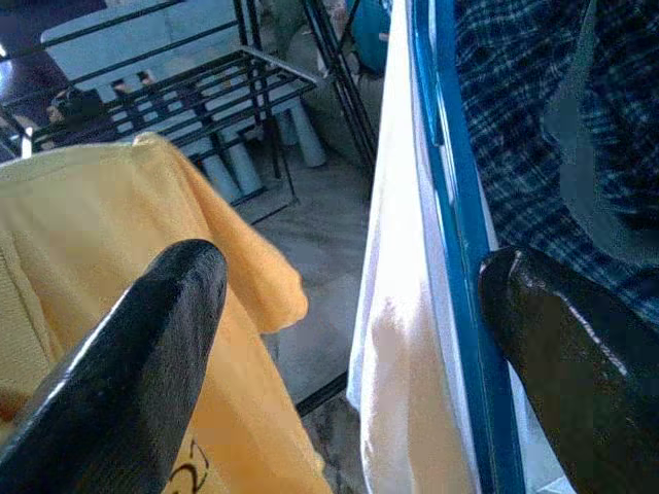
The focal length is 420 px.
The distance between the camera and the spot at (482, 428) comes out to 9.3 centimeters.
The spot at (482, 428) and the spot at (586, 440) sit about 2.9 centimeters from each other.
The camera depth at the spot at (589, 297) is 7.0 centimeters.
